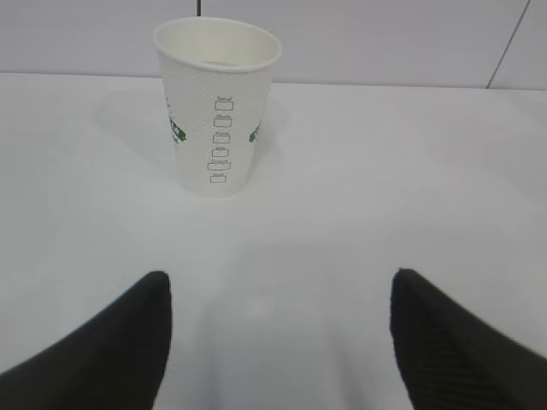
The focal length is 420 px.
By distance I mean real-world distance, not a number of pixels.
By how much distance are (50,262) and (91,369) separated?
21.2 cm

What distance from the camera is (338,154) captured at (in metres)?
0.428

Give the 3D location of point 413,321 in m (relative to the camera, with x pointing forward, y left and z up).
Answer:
(0.103, -0.033, -0.031)

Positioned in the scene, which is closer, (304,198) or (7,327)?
(7,327)

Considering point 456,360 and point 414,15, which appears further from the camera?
point 414,15

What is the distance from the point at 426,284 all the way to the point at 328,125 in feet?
1.238

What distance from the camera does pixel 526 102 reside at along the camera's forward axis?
59.2 cm

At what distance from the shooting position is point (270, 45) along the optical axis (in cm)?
30.3

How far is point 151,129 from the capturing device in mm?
399

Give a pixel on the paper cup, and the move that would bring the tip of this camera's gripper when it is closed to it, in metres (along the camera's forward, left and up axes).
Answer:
(218, 106), offset (0.153, 0.040, 0.089)

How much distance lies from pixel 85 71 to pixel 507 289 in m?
0.473

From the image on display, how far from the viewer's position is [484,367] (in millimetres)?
73

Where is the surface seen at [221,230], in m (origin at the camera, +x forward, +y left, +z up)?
(0.307, 0.040, -0.027)

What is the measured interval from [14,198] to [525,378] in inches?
12.57

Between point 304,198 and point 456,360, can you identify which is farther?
point 304,198

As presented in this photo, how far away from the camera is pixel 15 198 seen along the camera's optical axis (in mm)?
295

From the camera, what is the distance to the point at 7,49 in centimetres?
45.3

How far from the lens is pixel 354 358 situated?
25.0 centimetres
